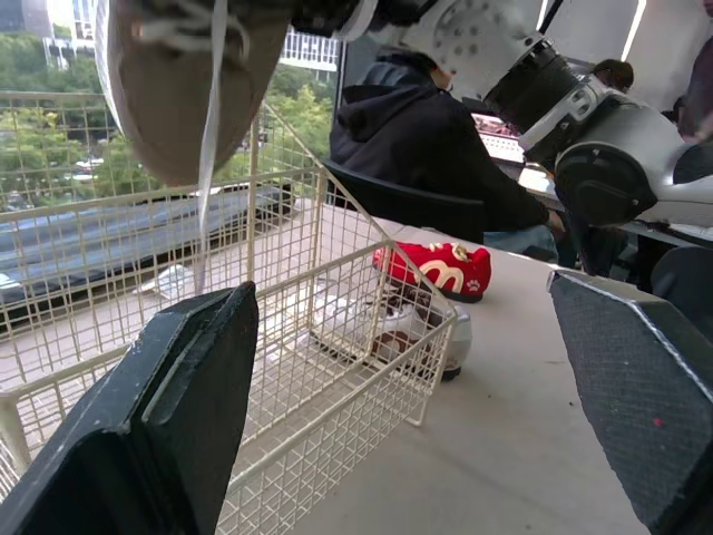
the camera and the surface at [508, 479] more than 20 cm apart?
Yes.
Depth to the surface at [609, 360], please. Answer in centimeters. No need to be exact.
Approximately 8 cm.
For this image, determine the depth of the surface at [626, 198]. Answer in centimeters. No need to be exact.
Approximately 28 cm.
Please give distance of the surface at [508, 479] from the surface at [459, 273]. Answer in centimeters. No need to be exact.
Straight line: 28 cm.
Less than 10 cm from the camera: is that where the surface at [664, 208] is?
No.
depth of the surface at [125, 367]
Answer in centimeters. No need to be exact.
6 cm, roughly.
